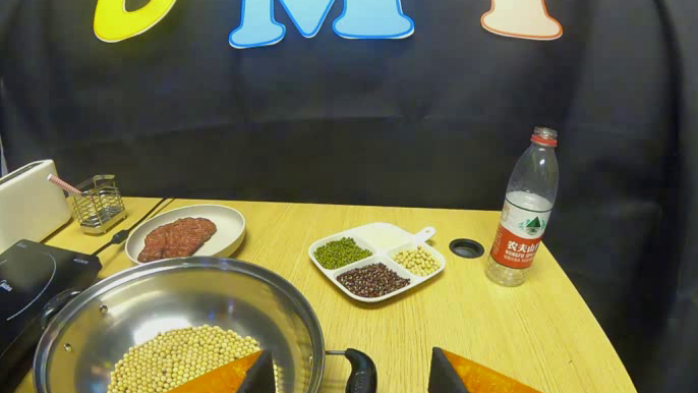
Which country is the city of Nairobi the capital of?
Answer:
Nairobi is the capital of Kenya.
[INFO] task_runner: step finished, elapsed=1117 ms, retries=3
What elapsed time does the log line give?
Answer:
The log line gives an elapsed time of 1117 ms.
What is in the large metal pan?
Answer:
There are a lot of small, round, pale yellow beans in the pan.
Could you tell me how far apart the steel pot seen at <174, 318> and the wooden table seen at <513, 334> really are?
Answer:
0.383 m
What depth does the camera see the steel pot seen at <174, 318> at?
Answer:
0.299 m
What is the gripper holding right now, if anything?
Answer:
Nothing.
Along the camera's viewing axis, how much farther is pixel <414, 133> than the wooden table seen at <513, 334>?
Answer:
0.322 m
I'd like the distance from the camera to pixel <447, 273>.
Answer:
0.433 m
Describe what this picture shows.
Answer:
A robot gripper faces a light wooden table with a metal pan of pale beans, a plate of brown meat-like food, a divided white tray of beans and a plastic bottle, in front of a black cloth with colourful letters.
